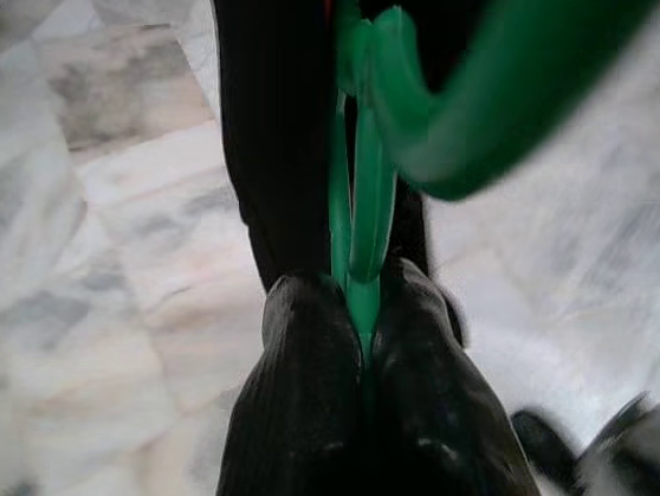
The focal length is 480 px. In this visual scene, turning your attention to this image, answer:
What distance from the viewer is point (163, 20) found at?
1069 millimetres

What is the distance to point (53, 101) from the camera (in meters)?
1.033

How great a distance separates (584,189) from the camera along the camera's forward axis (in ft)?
2.798

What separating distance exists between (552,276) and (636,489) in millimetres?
486

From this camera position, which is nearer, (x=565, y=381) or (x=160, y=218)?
(x=565, y=381)

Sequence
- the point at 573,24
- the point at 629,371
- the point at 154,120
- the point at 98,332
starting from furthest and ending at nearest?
the point at 154,120 → the point at 98,332 → the point at 629,371 → the point at 573,24

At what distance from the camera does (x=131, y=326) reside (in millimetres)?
843

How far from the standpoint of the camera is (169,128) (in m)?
0.967

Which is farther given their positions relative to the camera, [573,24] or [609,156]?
[609,156]

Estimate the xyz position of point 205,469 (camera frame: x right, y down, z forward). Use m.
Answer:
(-0.200, 0.355, 0.759)

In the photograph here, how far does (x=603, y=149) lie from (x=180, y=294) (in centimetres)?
80.4

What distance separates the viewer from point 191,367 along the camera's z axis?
80.9cm

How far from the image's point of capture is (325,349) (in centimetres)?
6.5

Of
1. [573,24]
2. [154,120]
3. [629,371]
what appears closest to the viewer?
[573,24]

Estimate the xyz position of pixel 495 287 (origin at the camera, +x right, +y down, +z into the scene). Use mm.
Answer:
(275, 65, 806)

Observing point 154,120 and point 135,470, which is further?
point 154,120

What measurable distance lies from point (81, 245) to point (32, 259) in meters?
0.101

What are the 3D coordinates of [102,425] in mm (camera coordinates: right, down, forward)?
(-387, 302, 800)

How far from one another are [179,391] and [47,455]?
25.3cm

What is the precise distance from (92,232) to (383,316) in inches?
37.67

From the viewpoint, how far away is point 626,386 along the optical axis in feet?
2.348

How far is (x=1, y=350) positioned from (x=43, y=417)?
153mm

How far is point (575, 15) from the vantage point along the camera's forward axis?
49mm
